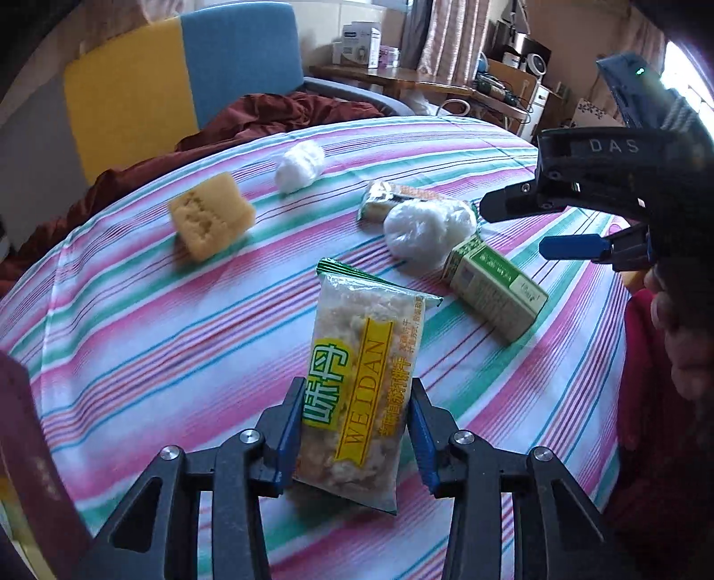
Query: How far off is the point at 380,434 from whoever took this picture, in centimetres? Reply in plain English.
Result: The depth is 9.6cm.
Query: Quick check: how far is the point at 442,442 from the point at 380,434, in centimetres? Reply in plain English.
Result: Just about 2.7cm.
Query: Find the distance between the point at 376,89 and the camera. [centimetres] Reply in plain English.
Result: Roughly 70.7cm.
Query: How distant is the point at 393,165 from the point at 467,220, in centimetres? Reply in plain English.
Result: It comes to 15.4cm.
Query: The point at 442,442 or the point at 467,220, which one's closer? Reply in plain English.
Result: Closer: the point at 442,442
Query: In this image, which is closer: the point at 393,165 or the point at 479,97? Reply in plain English.
Result: The point at 393,165, by the look of it.
